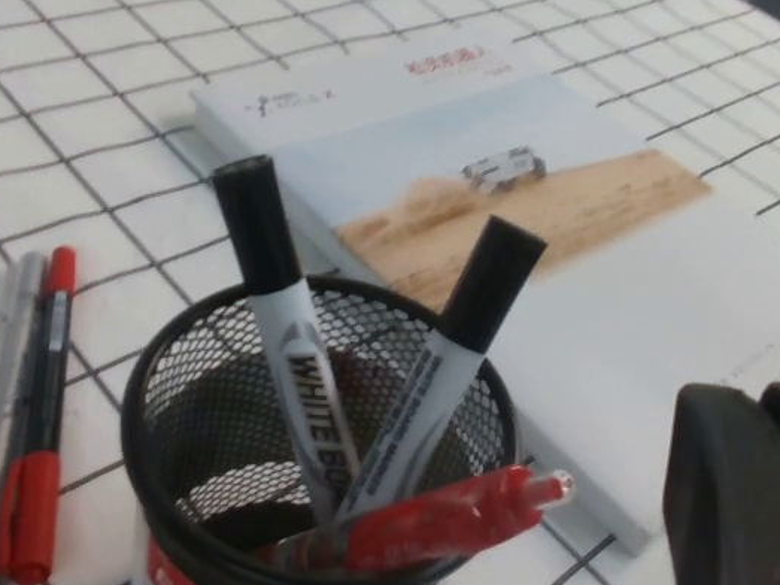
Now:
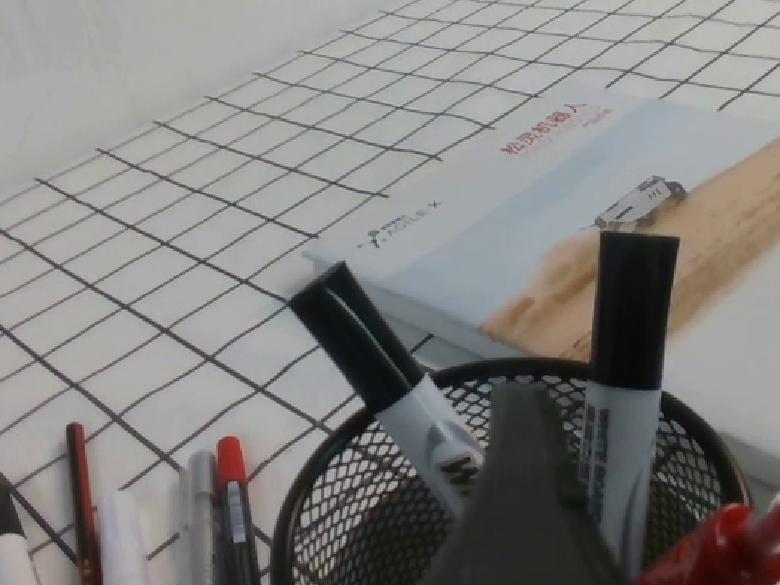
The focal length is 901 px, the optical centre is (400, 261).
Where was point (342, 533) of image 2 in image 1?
[182, 382]
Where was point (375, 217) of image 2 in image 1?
[268, 82]
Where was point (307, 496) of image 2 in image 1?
[169, 345]
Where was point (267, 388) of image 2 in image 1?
[116, 212]
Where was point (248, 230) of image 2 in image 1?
[136, 42]
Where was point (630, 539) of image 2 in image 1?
[417, 461]
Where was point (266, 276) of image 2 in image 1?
[142, 98]
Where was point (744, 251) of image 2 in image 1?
[574, 242]
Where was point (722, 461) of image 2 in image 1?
[509, 426]
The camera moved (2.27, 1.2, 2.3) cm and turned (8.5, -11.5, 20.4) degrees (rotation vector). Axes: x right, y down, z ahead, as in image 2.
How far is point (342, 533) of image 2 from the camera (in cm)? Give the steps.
Match in image 1: (182, 382)
Lens distortion: small
With the camera's turn undone = (182, 382) rotated by (-8.5, 11.5, -20.4) degrees = (439, 553)
Shift in x = 439 - 342 = 97 px
Pixels from centre = 439 - 400 = 39 px
Depth = (focal length * move right - pixels from centre * move ahead) / shift = (901 * 2.27 - 39 * 2.3) / 97 = (2045.27 - 89.7) / 97 = 1955.57 / 97 = 20.2 cm
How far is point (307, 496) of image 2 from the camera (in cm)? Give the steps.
Match in image 1: (169, 345)
Lens distortion: small
With the camera's turn undone = (169, 345) rotated by (-8.5, 11.5, -20.4) degrees = (414, 521)
Shift in x = 414 - 307 = 107 px
Pixels from centre = 414 - 400 = 14 px
Depth = (focal length * move right - pixels from centre * move ahead) / shift = (901 * 2.27 - 14 * 2.3) / 107 = (2045.27 - 32.2) / 107 = 2013.07 / 107 = 18.8 cm
